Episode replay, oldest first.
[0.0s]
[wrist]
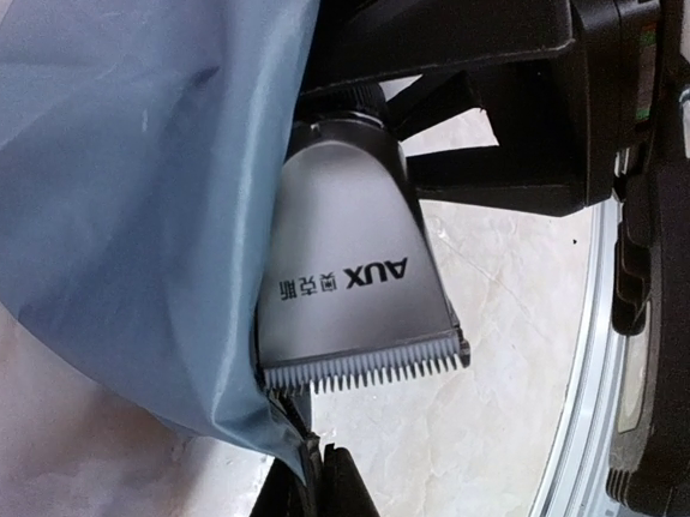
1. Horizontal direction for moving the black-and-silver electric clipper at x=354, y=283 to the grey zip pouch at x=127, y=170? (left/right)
left
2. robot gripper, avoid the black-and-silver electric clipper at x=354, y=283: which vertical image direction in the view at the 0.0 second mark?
down
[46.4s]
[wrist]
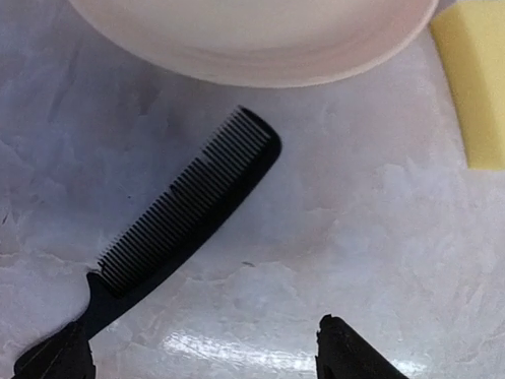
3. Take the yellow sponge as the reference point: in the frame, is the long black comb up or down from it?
down
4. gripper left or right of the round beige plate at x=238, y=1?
left
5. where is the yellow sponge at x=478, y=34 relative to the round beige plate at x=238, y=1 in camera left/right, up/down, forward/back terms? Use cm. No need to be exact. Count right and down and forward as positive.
(11, 1, -3)
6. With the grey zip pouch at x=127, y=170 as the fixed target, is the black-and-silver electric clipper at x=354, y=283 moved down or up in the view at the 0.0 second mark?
up
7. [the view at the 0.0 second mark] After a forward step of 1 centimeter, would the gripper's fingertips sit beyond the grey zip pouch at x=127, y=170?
no
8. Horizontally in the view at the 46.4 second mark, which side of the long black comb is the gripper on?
left
